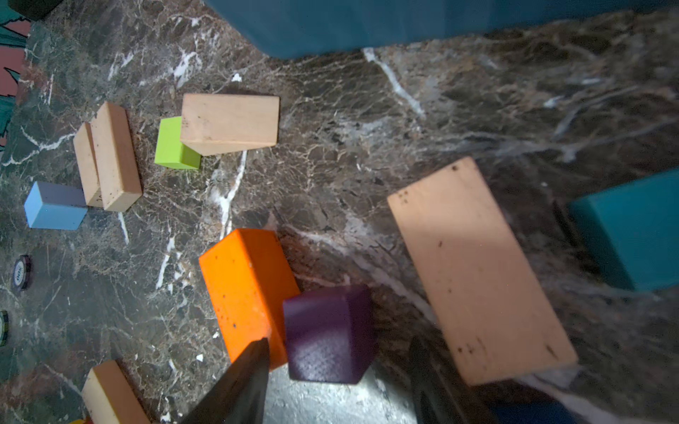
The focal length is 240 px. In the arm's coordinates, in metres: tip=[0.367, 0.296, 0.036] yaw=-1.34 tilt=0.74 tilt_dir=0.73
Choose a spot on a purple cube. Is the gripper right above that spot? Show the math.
Purple cube: at (331, 343)
Where the gripper would land: (337, 353)
Error right in the image ≈ 0.003 m
Error up in the image ≈ 0.008 m
Image right, in the arm's axes = (cos(yaw), sin(yaw)) = (cos(-1.34), sin(-1.34)) = (0.229, -0.973)
Image up, in the arm's axes = (-sin(yaw), cos(yaw)) = (0.973, 0.229)
Move = error right × image right + error up × image up = 0.003 × (0.229, -0.973) + 0.008 × (0.973, 0.229) = (0.008, -0.001) m
Goal = tip + move = (0.367, 0.296) + (0.008, -0.001) = (0.375, 0.295) m
Length of the move = √(0.008² + (-0.001)²) = 0.008 m
Lined up (within 0.02 m)? 0.008 < 0.02, so yes
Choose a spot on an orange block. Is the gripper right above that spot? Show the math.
Orange block: at (248, 277)
Where the gripper would land: (337, 353)
Error right in the image ≈ -0.039 m
Error up in the image ≈ 0.028 m
Image right, in the arm's axes = (cos(yaw), sin(yaw)) = (cos(-1.34), sin(-1.34)) = (0.229, -0.973)
Image up, in the arm's axes = (-sin(yaw), cos(yaw)) = (0.973, 0.229)
Move = error right × image right + error up × image up = -0.039 × (0.229, -0.973) + 0.028 × (0.973, 0.229) = (0.018, 0.044) m
Goal = tip + move = (0.367, 0.296) + (0.018, 0.044) = (0.385, 0.340) m
Length of the move = √(0.018² + 0.044²) = 0.048 m
Lined up (within 0.02 m)? 0.048 ≥ 0.02, so no
